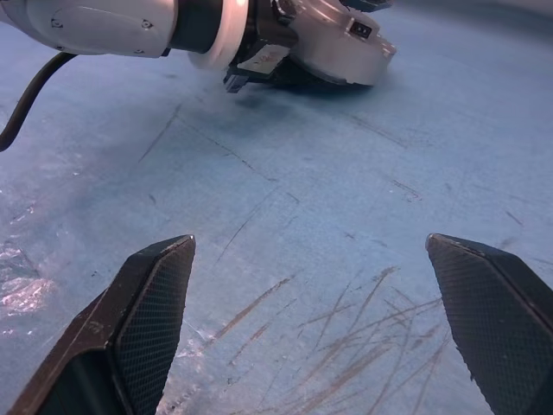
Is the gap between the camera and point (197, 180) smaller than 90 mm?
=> No.
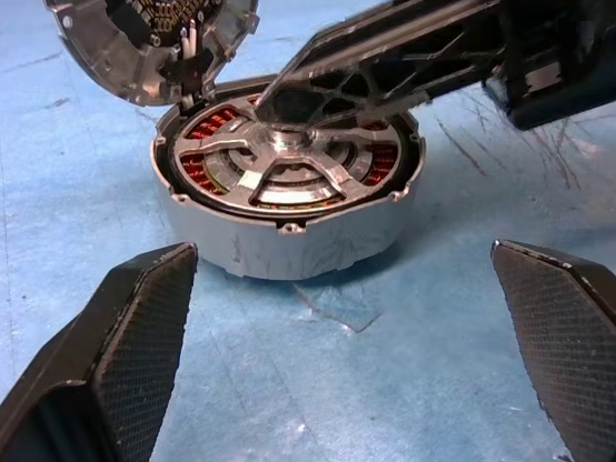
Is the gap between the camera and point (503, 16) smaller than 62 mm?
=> No.
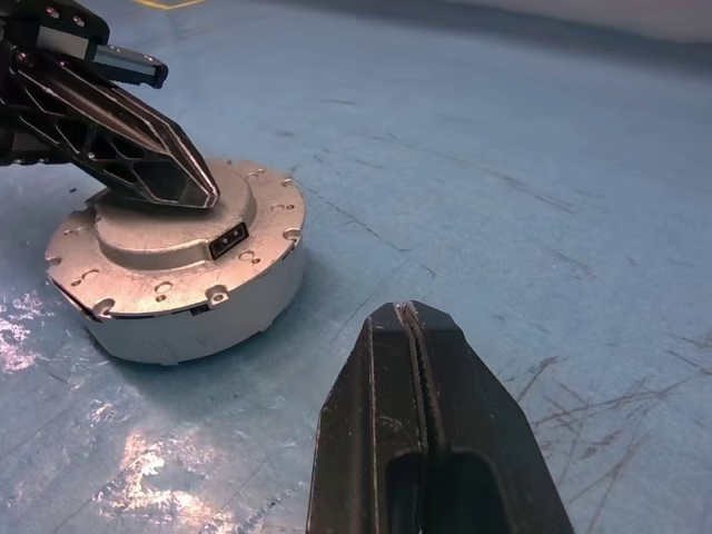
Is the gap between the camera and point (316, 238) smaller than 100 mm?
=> No.
